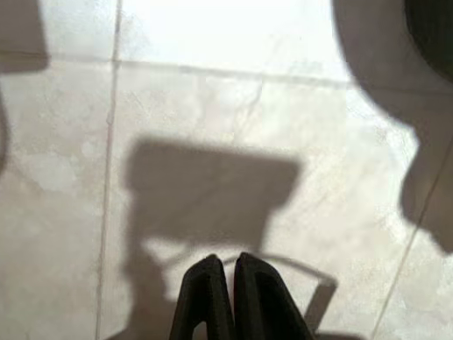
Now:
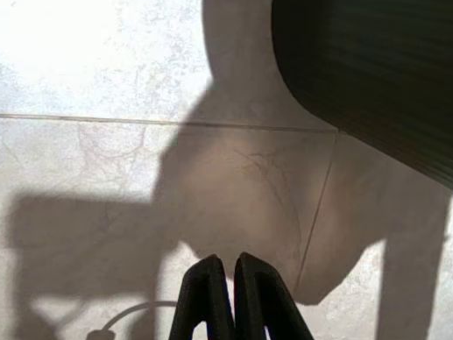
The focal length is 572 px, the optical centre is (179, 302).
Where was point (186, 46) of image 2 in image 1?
[311, 2]
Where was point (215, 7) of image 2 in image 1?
out of view
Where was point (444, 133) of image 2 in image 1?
out of view
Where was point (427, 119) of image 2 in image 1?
out of view
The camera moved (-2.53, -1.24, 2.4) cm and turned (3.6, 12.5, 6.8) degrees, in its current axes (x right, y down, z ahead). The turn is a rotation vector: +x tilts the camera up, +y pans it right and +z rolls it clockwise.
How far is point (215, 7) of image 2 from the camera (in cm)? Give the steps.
In image 1: out of view, so can't triangulate
Estimated depth ≈ 39.5 cm
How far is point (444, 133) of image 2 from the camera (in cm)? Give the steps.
In image 1: out of view, so can't triangulate
Estimated depth ≈ 30.5 cm
